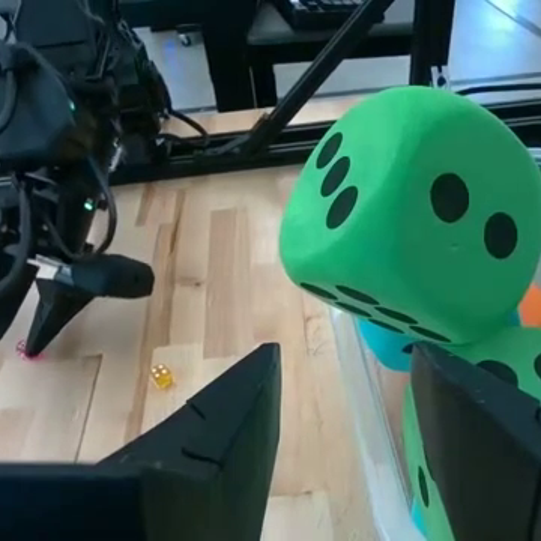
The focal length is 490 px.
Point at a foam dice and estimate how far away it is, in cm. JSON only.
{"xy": [415, 215], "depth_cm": 15.8}
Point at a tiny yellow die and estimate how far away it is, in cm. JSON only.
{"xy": [161, 376], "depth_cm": 39.4}
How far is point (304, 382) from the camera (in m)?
0.39
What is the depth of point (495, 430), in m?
0.07
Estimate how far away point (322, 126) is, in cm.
66.0
